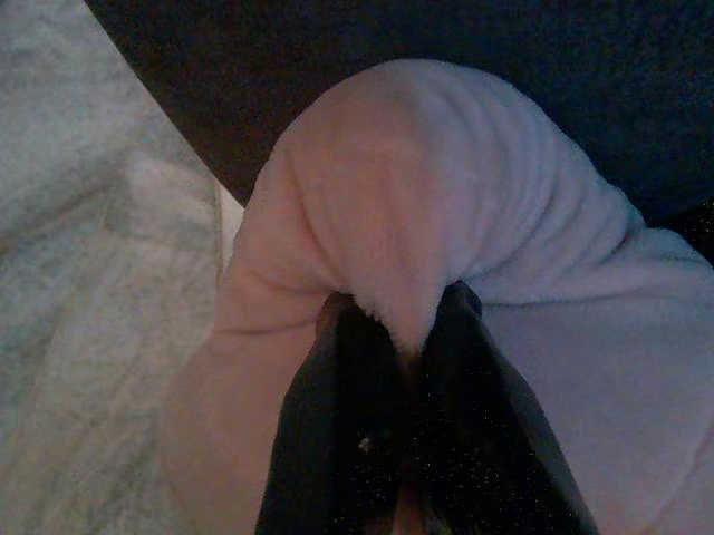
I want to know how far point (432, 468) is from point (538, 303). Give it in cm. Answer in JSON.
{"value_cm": 5.6}
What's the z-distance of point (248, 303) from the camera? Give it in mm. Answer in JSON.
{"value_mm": 114}
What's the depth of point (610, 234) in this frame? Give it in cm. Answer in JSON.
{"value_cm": 11.1}
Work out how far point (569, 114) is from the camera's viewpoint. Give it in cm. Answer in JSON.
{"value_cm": 11.5}
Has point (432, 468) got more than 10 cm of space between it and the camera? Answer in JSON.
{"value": false}
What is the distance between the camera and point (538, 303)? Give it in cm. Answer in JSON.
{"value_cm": 10.8}
